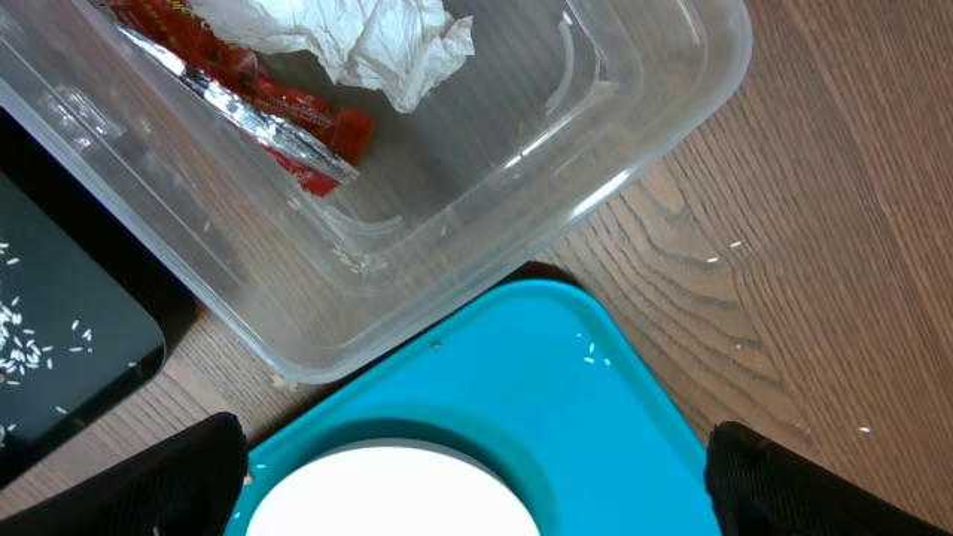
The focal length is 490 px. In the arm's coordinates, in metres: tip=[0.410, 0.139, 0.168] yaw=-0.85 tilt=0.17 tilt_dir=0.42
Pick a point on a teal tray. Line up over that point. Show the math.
Teal tray: at (521, 386)
Spot straight below the gripper: (461, 238)
Error right in the picture: about 0.036 m
Error up in the picture: about -0.090 m
Picture right, in the arm's axes = (cos(yaw), sin(yaw)) = (cos(-0.85), sin(-0.85)) = (0.660, -0.751)
Picture up, in the arm's axes = (-sin(yaw), cos(yaw)) = (0.751, 0.660)
Move = error right * picture right + error up * picture up = 0.036 * (0.660, -0.751) + (-0.090) * (0.751, 0.660) = (-0.044, -0.086) m
New position = tip + move = (0.410, 0.139) + (-0.044, -0.086) = (0.366, 0.053) m
Length of the move = sqrt((-0.044)^2 + (-0.086)^2) = 0.097 m
Already lined up (within 0.02 m)? 0.097 >= 0.02, so no
